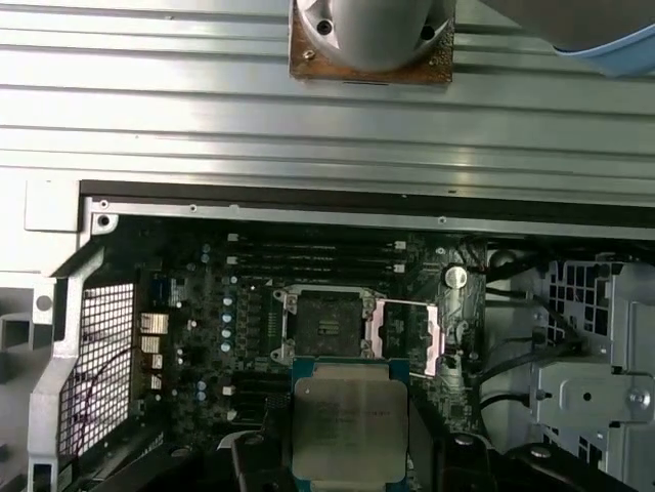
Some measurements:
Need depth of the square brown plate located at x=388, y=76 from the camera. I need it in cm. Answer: 38.9 centimetres
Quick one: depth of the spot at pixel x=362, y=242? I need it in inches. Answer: 14.6 inches
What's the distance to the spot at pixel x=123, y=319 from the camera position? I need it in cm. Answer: 31.8 centimetres
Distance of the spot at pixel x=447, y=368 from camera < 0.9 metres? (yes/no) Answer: Yes
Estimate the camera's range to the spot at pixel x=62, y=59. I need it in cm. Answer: 39.8 centimetres
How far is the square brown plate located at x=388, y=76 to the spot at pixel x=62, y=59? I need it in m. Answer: 0.322 metres
